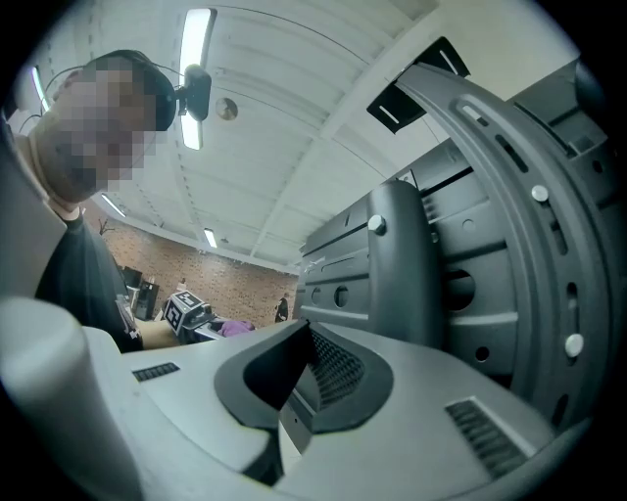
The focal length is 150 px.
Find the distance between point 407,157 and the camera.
approx. 1.25 m

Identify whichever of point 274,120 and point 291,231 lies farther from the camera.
point 291,231

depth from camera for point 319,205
approx. 2.24 m

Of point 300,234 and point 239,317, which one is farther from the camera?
point 239,317

